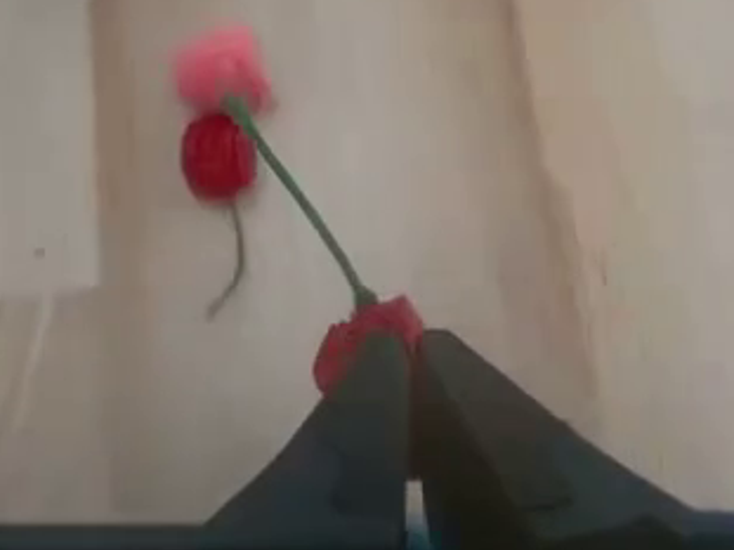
### How far off is the point at column 166, row 388 from whoever took this picture? Reply in plain English.
0.219 m, roughly.

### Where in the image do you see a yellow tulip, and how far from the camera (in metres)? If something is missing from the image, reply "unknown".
unknown

### Work out how far the point at column 685, row 468 is from the point at column 470, row 494. Reply in plain English.
My estimate is 0.161 m.

### Where in the image can you see a thin green stem? If something is missing from the image, reply "unknown".
column 303, row 206

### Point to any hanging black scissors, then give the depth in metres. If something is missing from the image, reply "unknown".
unknown

